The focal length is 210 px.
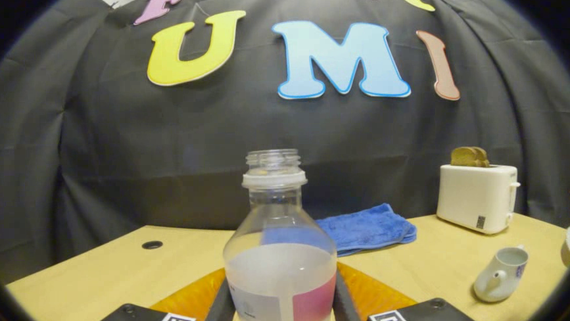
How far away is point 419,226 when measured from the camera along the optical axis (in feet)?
1.480

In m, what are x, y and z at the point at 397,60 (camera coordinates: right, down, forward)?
(0.342, -0.350, 0.507)

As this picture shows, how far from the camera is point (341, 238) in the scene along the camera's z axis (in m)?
0.394

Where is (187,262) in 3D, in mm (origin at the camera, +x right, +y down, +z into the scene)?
(-203, 240, 356)

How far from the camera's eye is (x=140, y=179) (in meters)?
0.545

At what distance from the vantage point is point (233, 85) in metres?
0.526

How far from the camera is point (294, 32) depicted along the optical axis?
0.519 metres

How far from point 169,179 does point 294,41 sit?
579mm

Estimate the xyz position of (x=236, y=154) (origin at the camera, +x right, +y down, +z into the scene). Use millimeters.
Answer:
(-125, -17, 530)

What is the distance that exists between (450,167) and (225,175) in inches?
23.89

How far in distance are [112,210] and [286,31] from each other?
89.2 centimetres

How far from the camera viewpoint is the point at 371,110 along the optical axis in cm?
51.9

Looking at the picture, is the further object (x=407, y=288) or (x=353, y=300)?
(x=407, y=288)

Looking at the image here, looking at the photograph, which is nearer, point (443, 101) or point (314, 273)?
point (314, 273)

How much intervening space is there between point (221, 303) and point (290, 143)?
0.464 metres

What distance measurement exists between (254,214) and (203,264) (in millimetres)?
359

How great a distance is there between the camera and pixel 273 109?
523 mm

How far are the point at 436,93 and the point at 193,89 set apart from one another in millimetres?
740

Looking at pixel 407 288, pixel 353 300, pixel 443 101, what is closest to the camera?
pixel 353 300

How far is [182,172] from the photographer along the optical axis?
53.9 centimetres

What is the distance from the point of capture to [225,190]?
0.541 meters

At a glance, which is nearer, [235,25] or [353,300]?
[353,300]

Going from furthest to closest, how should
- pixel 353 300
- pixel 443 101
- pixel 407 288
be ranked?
1. pixel 443 101
2. pixel 407 288
3. pixel 353 300
